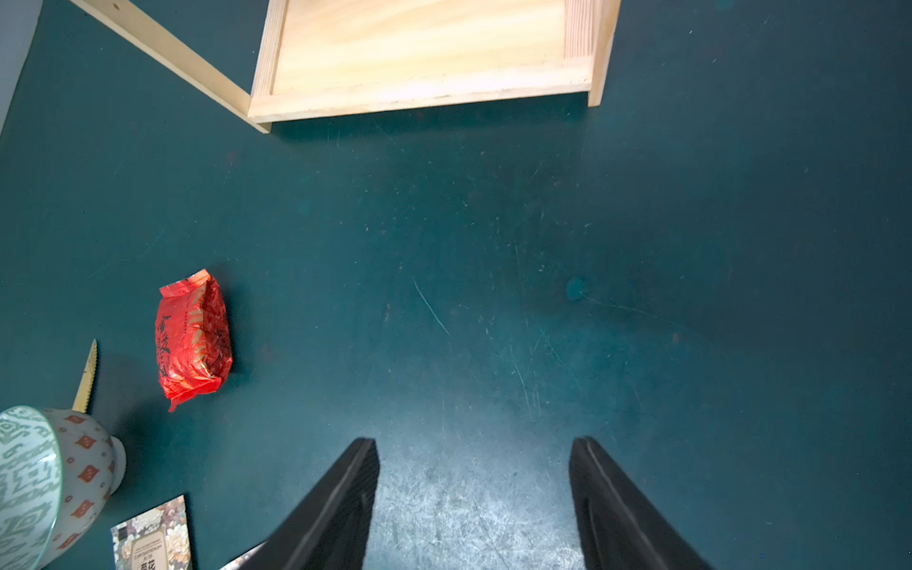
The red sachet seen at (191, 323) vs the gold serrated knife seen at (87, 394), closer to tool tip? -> The red sachet
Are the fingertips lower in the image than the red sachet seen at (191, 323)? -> Yes
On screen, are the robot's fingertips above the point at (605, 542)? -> Yes
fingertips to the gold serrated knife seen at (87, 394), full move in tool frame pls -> 0.363 m to the left, 0.141 m down, 0.160 m forward
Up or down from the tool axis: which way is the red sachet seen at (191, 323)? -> Down
